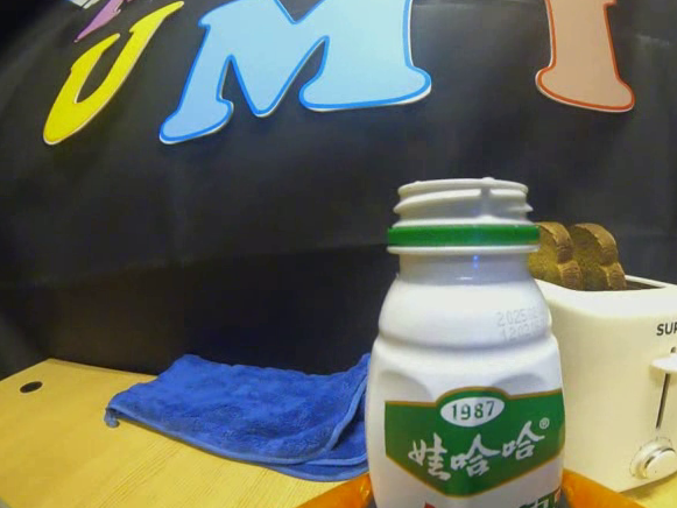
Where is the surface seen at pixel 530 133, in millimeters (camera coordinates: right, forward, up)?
(205, 368, 166)

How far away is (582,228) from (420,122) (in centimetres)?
22.8

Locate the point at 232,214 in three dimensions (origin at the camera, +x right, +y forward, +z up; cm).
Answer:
(-13.2, 44.5, 5.6)

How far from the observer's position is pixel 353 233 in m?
0.413

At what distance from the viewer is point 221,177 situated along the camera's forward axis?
44.5 centimetres

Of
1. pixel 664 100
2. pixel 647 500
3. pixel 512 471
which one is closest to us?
pixel 512 471

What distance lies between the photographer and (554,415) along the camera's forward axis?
69mm

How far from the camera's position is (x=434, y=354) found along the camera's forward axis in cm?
7.5

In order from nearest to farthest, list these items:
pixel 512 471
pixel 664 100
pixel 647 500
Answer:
pixel 512 471
pixel 647 500
pixel 664 100

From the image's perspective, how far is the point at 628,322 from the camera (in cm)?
14.2

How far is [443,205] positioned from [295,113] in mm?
389

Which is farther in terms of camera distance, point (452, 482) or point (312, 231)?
point (312, 231)

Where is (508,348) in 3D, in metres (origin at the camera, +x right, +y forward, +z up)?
(0.035, 0.070, -0.023)

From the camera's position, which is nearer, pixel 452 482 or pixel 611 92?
pixel 452 482

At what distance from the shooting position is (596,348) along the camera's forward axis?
0.492 ft

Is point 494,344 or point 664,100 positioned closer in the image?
point 494,344

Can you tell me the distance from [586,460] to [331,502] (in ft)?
0.535

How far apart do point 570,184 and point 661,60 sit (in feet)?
0.976

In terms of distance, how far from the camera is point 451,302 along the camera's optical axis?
7.7cm

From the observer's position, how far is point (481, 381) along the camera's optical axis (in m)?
0.067

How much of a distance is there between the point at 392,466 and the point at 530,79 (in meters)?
0.464

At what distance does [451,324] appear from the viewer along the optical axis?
0.243 ft

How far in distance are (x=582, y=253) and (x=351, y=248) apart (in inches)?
9.61
